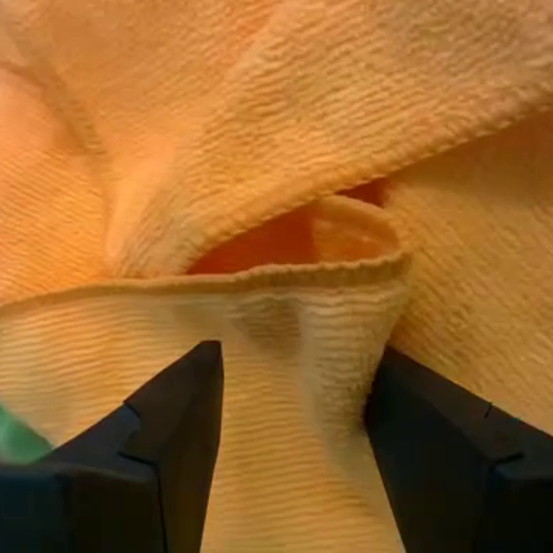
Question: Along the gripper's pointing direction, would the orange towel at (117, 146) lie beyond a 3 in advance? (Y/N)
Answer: N

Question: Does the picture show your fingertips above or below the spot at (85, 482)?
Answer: above

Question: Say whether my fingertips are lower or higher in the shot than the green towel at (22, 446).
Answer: higher

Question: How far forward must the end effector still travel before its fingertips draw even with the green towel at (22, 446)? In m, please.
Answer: about 0.063 m

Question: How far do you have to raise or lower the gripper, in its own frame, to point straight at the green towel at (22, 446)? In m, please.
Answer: down by 0.072 m

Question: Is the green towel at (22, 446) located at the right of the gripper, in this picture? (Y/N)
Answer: N

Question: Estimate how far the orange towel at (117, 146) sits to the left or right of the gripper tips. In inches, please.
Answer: left by 1.9 in

